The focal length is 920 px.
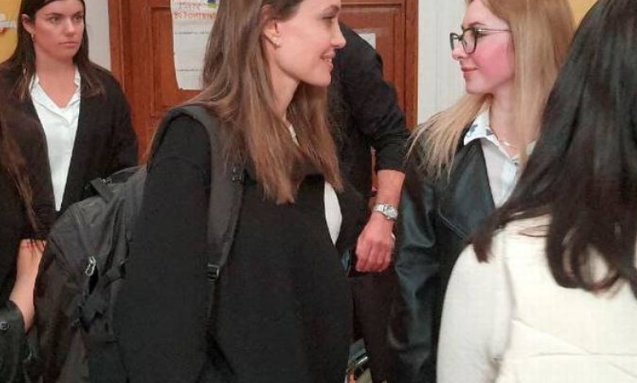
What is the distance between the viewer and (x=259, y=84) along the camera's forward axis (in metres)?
1.59

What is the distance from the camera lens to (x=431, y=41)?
3577mm

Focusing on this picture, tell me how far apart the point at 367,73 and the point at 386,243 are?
508mm

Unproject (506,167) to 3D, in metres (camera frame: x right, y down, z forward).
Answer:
(0.36, -0.05, 1.77)

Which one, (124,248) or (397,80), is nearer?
(124,248)

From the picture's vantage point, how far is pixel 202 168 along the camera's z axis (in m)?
1.46

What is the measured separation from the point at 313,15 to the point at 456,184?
0.43 metres

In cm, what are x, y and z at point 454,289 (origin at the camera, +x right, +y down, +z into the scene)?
(17, 12, 112)

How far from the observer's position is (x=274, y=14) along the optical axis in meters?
1.60

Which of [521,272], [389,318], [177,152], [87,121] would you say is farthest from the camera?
[87,121]

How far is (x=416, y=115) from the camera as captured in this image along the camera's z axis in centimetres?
370

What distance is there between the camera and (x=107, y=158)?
281 cm

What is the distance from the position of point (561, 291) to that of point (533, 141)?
2.70 feet

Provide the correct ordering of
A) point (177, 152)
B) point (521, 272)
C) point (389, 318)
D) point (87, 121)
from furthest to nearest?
point (87, 121) → point (389, 318) → point (177, 152) → point (521, 272)

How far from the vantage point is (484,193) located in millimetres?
1748

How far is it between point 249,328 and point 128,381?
0.79ft

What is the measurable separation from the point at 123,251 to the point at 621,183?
889 millimetres

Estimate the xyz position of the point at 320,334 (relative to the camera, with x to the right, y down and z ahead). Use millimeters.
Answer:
(3, 240, 1539)

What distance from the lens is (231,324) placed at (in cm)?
145

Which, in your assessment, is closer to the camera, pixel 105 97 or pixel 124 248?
pixel 124 248

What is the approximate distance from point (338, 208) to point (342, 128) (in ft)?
3.28

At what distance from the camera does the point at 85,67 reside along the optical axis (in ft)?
9.58

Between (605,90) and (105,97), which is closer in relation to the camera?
(605,90)
